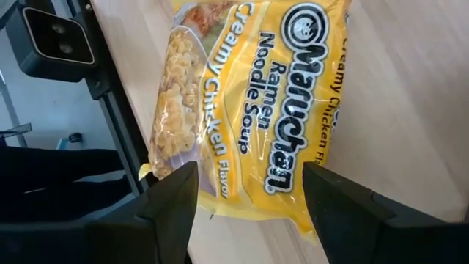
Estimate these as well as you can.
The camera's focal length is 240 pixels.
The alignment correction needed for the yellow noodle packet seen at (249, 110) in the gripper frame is 0 centimetres left and 2 centimetres up.
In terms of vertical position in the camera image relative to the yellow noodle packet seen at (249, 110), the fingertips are further down.
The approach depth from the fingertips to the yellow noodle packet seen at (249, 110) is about 3 centimetres.
